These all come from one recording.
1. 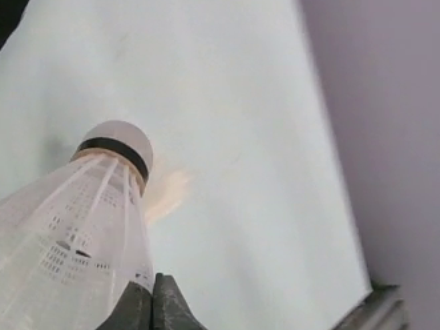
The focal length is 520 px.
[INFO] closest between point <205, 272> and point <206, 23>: Point <205, 272>
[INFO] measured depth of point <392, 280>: 611 mm
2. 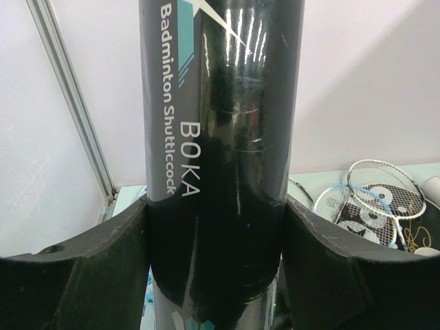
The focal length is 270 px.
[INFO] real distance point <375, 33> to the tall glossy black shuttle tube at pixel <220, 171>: 725 mm
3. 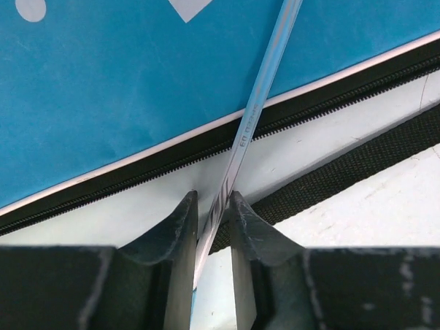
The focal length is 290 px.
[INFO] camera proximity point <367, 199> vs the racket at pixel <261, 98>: The racket at pixel <261, 98>
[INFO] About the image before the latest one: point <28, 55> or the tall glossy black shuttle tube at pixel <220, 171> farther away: Point <28, 55>
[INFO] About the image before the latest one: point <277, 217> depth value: 113 mm
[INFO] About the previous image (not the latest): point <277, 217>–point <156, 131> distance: 60 mm
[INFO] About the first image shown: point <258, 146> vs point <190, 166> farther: Point <258, 146>
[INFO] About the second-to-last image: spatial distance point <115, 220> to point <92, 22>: 626 mm
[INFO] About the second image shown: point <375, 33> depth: 633 mm
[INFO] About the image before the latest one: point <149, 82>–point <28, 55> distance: 571 mm
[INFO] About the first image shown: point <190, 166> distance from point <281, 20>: 216 mm
